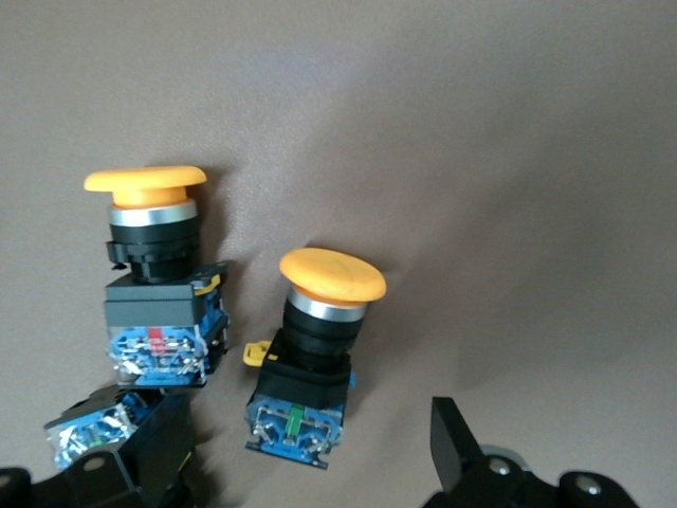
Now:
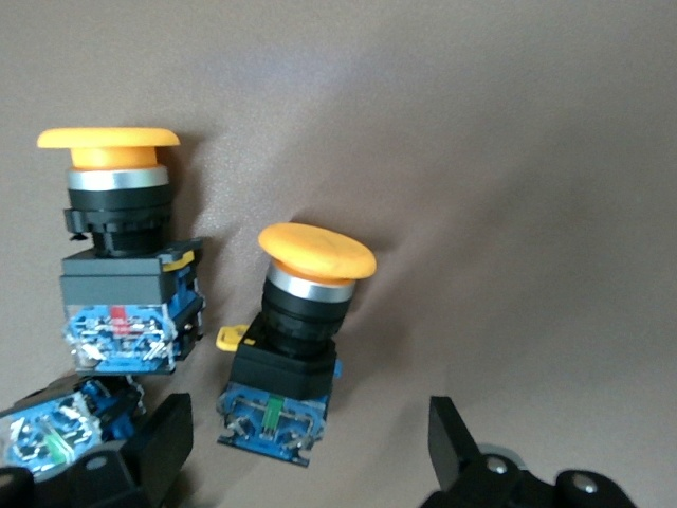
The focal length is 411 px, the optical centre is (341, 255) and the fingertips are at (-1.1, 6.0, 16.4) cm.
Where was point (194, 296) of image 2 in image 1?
[220, 315]
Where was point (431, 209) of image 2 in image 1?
[436, 220]
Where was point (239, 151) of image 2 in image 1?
[259, 183]
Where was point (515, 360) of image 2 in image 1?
[515, 357]
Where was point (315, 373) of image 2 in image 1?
[333, 385]
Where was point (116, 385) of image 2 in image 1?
[151, 396]
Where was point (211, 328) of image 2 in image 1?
[235, 342]
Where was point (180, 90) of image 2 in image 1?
[204, 128]
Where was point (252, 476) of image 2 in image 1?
[275, 478]
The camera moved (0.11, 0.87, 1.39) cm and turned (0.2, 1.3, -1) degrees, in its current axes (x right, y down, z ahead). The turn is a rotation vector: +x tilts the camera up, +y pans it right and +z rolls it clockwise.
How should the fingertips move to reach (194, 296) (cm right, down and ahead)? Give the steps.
Same point in image 1: (220, 315)
Lens distortion: small
With the camera's turn undone = (220, 315) rotated by (-0.2, -1.3, 1) degrees = (209, 315)
Disparity in y = 315 − 296 = 19 px
Pixels from centre = 315 − 255 = 60 px
Depth = (focal length × move down − pixels from centre × move ahead) / disparity = (411 × 0.87 − 60 × 1.39) / 19 = (357.57 − 83.4) / 19 = 274.17 / 19 = 14.4 cm
Right of the camera = (x − centre x) × depth / focal length = (194 − 341) × 14.4 / 411 = -5.2 cm
Down from the camera = (y − centre y) × depth / focal length = (296 − 255) × 14.4 / 411 = 1.4 cm
Offset = (right, down, depth) − fingertips = (-5.2, 1.4, 14.4) − (-1.1, 6.0, 16.4) = (-4.1, -4.6, -2.0) cm
Would the fingertips close on that exact spot? no
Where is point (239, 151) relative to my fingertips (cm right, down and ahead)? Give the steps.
Same point in image 1: (259, 183)
Lens distortion: small
With the camera's turn undone = (259, 183) rotated by (-0.2, -1.3, 1) degrees = (251, 183)
Disparity in y = 183 − 151 = 32 px
Pixels from centre = 183 − 255 = -72 px
Depth = (focal length × move down − pixels from centre × move ahead) / disparity = (411 × 0.87 − (-72) × 1.39) / 32 = (357.57 − (-100.08)) / 32 = 457.65 / 32 = 14.3 cm
Right of the camera = (x − centre x) × depth / focal length = (239 − 341) × 14.3 / 411 = -3.5 cm
Down from the camera = (y − centre y) × depth / focal length = (151 − 255) × 14.3 / 411 = -3.6 cm
Offset = (right, down, depth) − fingertips = (-3.5, -3.6, 14.3) − (-1.1, 6.0, 16.4) = (-2.4, -9.6, -2.1) cm
Would the fingertips close on that exact spot? no
